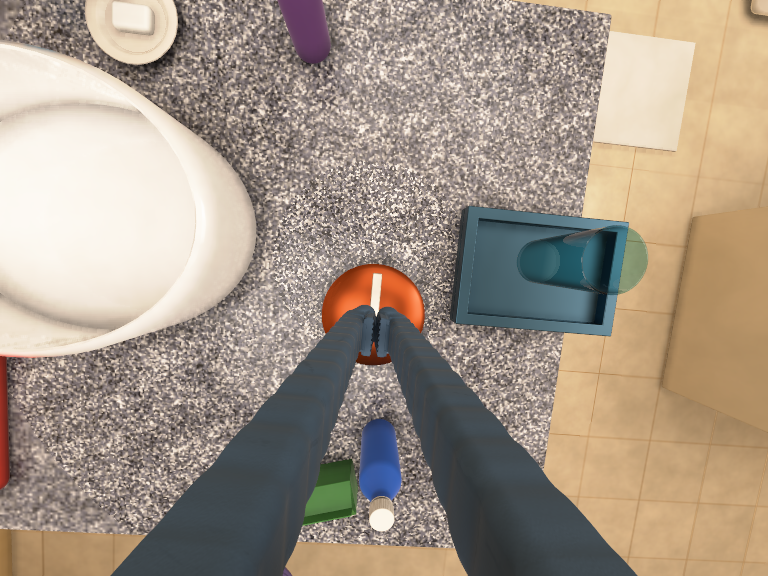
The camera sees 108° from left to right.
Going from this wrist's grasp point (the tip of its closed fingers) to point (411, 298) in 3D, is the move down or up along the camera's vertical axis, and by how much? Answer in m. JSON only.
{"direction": "up", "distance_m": 0.026}

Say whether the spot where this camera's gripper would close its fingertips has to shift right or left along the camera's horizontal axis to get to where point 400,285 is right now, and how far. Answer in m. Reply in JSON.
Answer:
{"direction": "right", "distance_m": 0.038}

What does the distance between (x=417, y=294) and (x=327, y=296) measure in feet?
0.508

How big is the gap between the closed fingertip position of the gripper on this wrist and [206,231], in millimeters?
251

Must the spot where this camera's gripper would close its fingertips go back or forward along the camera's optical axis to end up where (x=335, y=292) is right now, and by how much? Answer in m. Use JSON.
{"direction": "forward", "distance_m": 0.177}

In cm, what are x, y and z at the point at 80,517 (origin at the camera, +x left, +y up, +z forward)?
(56.7, -42.9, 52.4)

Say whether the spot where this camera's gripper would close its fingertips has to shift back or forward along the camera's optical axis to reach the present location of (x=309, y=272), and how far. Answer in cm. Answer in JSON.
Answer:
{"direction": "forward", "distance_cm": 20.1}

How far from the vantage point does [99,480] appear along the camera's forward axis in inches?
20.44

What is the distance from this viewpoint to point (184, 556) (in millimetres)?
49

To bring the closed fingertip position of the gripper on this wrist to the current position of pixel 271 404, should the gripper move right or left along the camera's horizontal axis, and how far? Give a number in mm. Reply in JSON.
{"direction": "left", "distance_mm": 31}

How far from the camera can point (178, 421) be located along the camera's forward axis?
0.515m

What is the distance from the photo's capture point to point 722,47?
1.353m

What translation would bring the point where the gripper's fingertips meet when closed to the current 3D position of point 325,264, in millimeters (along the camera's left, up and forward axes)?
(95, 86, 200)

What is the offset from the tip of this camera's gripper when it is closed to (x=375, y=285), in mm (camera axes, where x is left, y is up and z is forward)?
(4, 48, 161)

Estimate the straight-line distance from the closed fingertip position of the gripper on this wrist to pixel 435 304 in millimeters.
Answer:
239

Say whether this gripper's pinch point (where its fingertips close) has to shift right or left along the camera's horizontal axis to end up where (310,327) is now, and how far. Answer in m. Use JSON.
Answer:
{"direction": "left", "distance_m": 0.124}

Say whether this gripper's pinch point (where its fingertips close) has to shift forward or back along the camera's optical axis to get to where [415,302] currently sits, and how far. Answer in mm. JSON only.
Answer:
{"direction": "forward", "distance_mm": 184}

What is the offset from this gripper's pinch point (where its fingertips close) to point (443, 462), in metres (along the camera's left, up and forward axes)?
(-0.031, -0.018, -0.200)

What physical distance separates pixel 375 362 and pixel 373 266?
168mm

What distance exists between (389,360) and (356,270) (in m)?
0.168
